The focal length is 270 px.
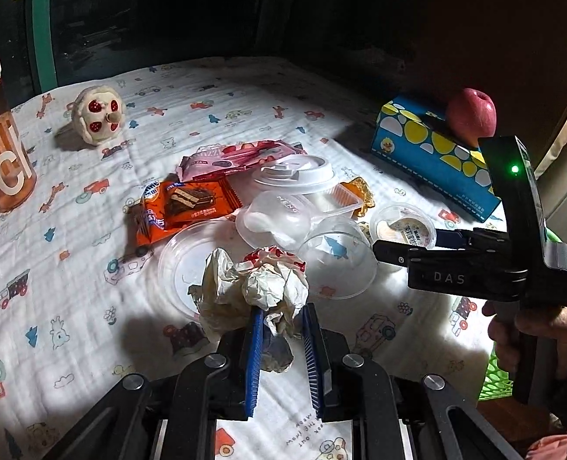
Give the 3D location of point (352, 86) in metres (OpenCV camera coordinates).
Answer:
(0.183, -0.386, 0.630)

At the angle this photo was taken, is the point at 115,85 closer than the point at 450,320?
No

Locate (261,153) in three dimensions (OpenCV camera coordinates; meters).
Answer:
(-0.023, -0.081, 0.277)

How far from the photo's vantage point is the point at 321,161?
11.08 inches

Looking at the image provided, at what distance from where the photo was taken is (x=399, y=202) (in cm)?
32.3

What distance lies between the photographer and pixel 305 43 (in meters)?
0.648

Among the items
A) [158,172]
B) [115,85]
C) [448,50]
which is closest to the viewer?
[158,172]

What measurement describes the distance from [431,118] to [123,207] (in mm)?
428

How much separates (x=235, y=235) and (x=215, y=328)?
0.441 ft

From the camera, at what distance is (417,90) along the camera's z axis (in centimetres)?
42.5

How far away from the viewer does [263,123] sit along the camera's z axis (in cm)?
39.8

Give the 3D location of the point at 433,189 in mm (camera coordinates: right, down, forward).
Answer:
(226, -63, 358)

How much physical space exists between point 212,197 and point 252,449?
0.674ft

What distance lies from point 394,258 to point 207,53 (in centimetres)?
67.1

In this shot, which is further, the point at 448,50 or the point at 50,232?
the point at 448,50

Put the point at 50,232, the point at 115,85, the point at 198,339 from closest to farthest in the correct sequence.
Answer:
the point at 198,339
the point at 50,232
the point at 115,85

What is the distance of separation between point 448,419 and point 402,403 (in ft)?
0.056

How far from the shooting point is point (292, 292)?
114 mm

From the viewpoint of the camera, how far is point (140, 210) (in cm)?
22.0

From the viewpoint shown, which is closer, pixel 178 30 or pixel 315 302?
pixel 315 302

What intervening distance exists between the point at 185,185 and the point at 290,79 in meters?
0.485

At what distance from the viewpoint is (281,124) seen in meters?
0.405

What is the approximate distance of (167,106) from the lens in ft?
1.324
